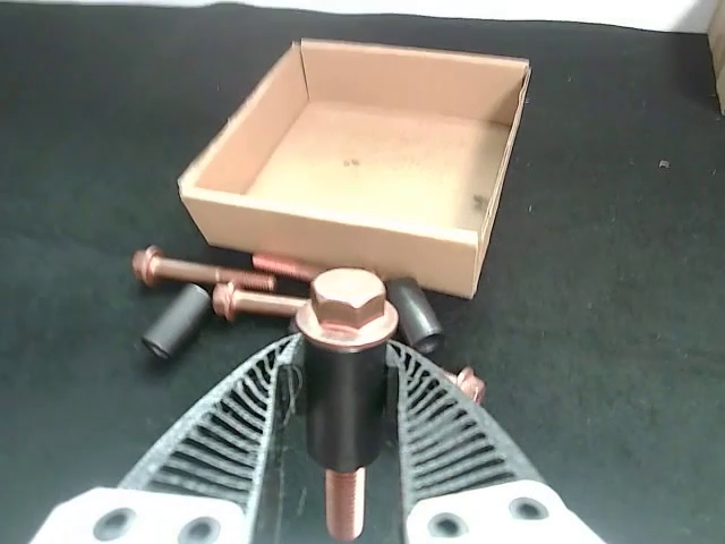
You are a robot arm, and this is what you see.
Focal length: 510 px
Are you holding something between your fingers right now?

Yes, I am holding something between my fingers.

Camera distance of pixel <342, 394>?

11.3 cm.

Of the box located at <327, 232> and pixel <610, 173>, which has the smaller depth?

The box located at <327, 232>.

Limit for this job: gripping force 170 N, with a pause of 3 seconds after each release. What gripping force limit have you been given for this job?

170 N

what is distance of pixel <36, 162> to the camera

37.6 cm.

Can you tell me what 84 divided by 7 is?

12

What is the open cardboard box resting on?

A dark cloth-like surface

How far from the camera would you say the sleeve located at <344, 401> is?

11.4 cm.

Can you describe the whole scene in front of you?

My two ribbed gripper fingers are holding a copper-coloured bolt with a black sleeve around its shank. Beyond it, an open cardboard box sits on a dark cloth-like surface, with more bolts and black sleeves scattered near it.

